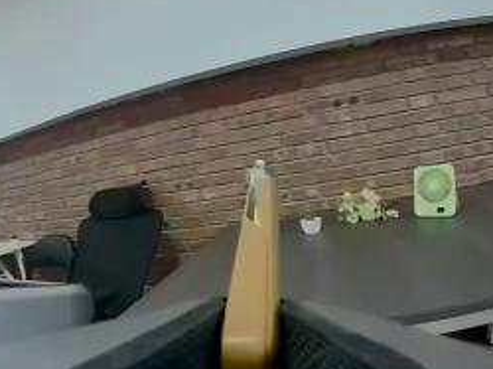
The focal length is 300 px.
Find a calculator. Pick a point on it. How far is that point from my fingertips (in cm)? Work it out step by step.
Where the fingertips would meet: pixel (241, 297), depth ~ 10.7 cm
Calculator: pixel (249, 293), depth ~ 10.1 cm
Ahead = object depth - fingertip depth = 10.1 - 10.7 = -0.6 cm
Right of the fingertips ~ 0.3 cm
Down from the fingertips ~ -0.4 cm
Distance = sqrt(ahead**2 + right**2 + down**2) = sqrt((-0.6)**2 + 0.3**2 + (-0.4)**2) = 0.8 cm
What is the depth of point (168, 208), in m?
1.41
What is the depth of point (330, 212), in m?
1.22
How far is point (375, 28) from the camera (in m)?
1.04
